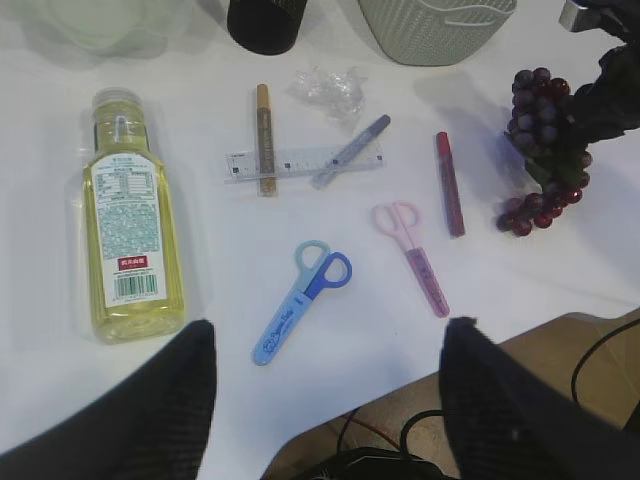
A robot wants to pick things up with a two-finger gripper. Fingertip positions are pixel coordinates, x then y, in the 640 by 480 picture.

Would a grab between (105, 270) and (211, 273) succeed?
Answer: No

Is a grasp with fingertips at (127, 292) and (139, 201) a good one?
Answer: No

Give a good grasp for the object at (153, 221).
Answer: [[69, 207], [184, 199]]

